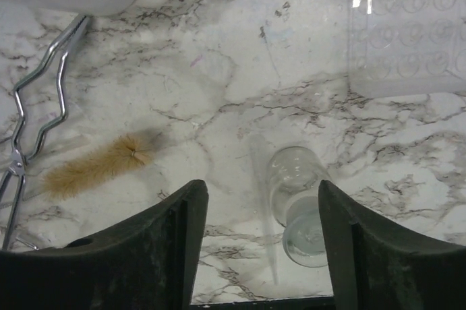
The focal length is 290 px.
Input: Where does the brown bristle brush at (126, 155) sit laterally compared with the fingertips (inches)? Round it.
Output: Left: 4 in.
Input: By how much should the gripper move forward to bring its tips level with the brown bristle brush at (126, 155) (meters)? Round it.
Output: About 0.06 m.
